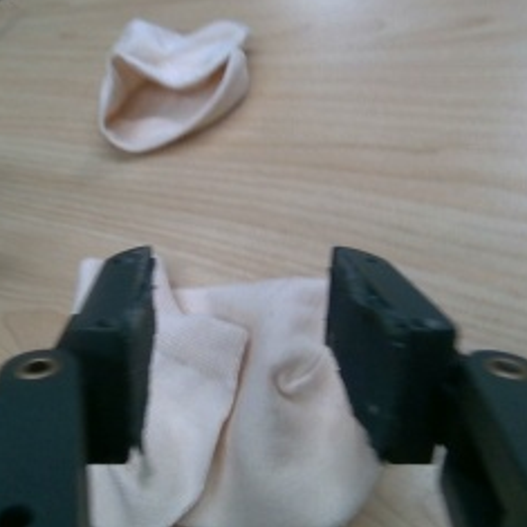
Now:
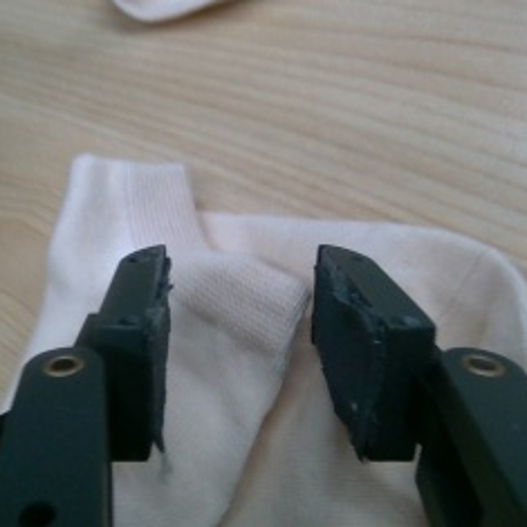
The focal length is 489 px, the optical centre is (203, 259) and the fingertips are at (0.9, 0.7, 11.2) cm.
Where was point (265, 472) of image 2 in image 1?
[229, 474]
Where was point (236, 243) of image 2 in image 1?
[199, 307]
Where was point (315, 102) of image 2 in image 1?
[261, 200]
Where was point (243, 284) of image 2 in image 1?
[202, 334]
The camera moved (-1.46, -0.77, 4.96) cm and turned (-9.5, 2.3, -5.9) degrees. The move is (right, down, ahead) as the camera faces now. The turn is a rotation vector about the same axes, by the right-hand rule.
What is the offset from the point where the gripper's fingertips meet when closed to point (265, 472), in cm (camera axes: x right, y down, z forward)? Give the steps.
Same point in image 1: (229, 474)
Lens distortion: small
Without the rotation = (229, 474) rotated by (9.5, -2.3, 5.9) degrees = (191, 384)
Disparity in y = 384 − 472 = -88 px
Pixels from centre = 384 − 259 = 125 px
Depth = (focal length × move down − pixels from centre × move ahead) ÷ disparity = (489 × (-0.77) − 125 × 4.96) ÷ (-88) = (-376.53 − 620) ÷ (-88) = -996.53 ÷ (-88) = 11.3 cm
Right of the camera = (x − centre x) × depth ÷ focal length = (265 − 203) × 11.3 ÷ 489 = 1.4 cm
Down from the camera = (y − centre y) × depth ÷ focal length = (472 − 259) × 11.3 ÷ 489 = 4.9 cm
From the fingertips = (right, down, depth) − fingertips = (1.4, 4.9, 11.3) − (0.9, 0.7, 11.2) = (0.5, 4.2, 0.1) cm
Between the fingers? no
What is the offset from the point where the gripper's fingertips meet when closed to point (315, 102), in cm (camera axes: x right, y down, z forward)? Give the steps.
Same point in image 1: (261, 200)
Lens distortion: small
Without the rotation = (261, 200) rotated by (9.5, -2.3, 5.9) degrees = (253, 121)
Disparity in x = 253 − 315 = -62 px
Pixels from centre = 253 − 203 = 50 px
Depth = (focal length × move right − pixels from centre × move ahead) ÷ disparity = (489 × (-1.46) − 50 × 4.96) ÷ (-62) = (-713.94 − 248) ÷ (-62) = -961.94 ÷ (-62) = 15.5 cm
Right of the camera = (x − centre x) × depth ÷ focal length = (315 − 203) × 15.5 ÷ 489 = 3.6 cm
Down from the camera = (y − centre y) × depth ÷ focal length = (102 − 259) × 15.5 ÷ 489 = -5.0 cm
From the fingertips = (right, down, depth) − fingertips = (3.6, -5.0, 15.5) − (0.9, 0.7, 11.2) = (2.7, -5.7, 4.3) cm
Between the fingers? no
